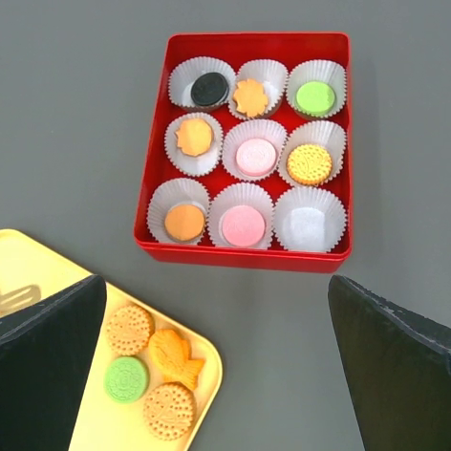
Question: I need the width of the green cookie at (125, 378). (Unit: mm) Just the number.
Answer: 44

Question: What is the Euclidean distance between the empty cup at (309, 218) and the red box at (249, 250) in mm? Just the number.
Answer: 89

